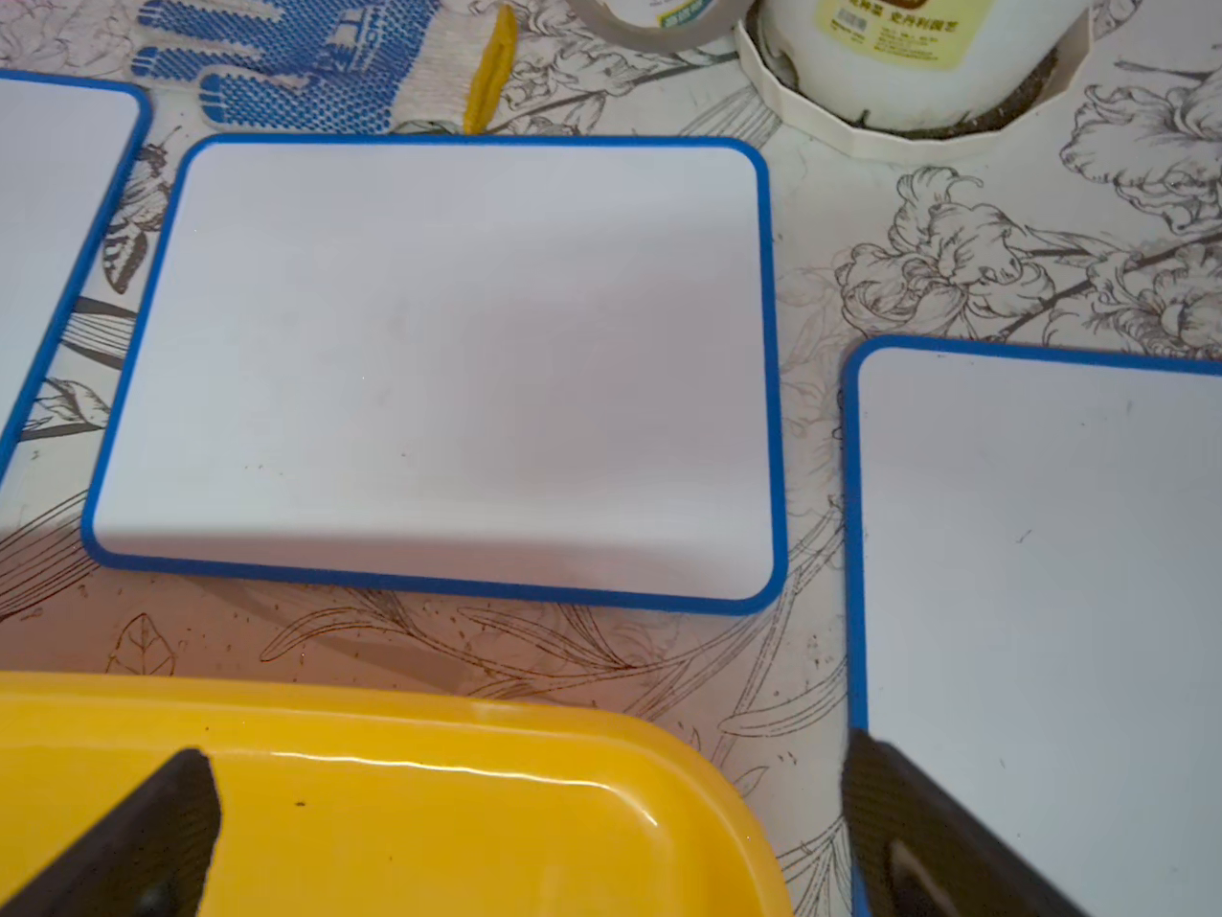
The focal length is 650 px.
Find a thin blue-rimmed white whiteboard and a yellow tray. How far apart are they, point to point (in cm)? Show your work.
Thin blue-rimmed white whiteboard: pixel (446, 387), depth ≈ 29.4 cm
Yellow tray: pixel (460, 850), depth ≈ 23.6 cm
Gap in the image plane ≈ 16.1 cm
Depth gap = 29.4 − 23.6 = 5.8 cm
Total distance = √(gap in the image plane² + depth gap²) = √(16.1² + 5.8²) = 17.1 cm
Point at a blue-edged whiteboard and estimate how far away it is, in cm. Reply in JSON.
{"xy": [1155, 610], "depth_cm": 24.1}
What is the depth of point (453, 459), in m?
0.284
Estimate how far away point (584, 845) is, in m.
0.232
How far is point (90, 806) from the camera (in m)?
0.250
